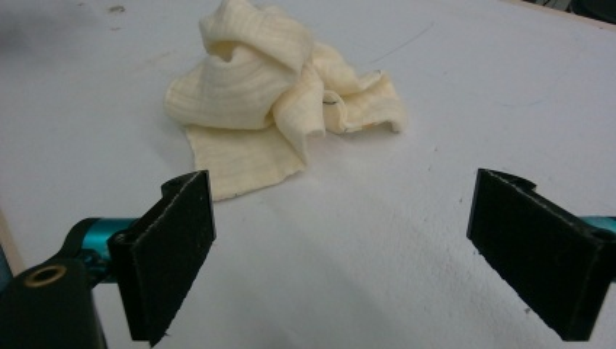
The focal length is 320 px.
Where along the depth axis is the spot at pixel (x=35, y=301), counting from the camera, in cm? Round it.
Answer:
About 5 centimetres.
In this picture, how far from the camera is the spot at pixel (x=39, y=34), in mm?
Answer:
Estimated at 332 millimetres.
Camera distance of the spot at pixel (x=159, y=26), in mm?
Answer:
Estimated at 336 millimetres.
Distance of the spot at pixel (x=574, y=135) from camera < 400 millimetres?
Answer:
yep
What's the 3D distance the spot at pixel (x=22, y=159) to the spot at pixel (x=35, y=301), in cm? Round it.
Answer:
My estimate is 22 centimetres.
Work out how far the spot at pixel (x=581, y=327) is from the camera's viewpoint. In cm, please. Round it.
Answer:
The camera is 7 centimetres from the spot at pixel (x=581, y=327).
